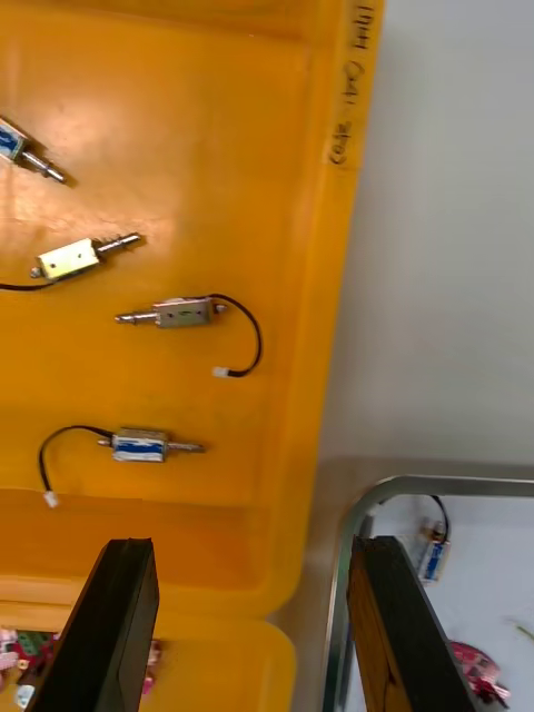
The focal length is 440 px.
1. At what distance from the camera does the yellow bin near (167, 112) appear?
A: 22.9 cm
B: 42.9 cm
A
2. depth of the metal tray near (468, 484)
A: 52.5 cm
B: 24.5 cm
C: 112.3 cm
B
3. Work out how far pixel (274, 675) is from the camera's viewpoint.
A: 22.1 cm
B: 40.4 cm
A
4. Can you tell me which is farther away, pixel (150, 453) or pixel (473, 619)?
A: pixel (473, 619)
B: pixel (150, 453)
A
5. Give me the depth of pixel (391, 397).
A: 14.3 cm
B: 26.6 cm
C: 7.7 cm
B
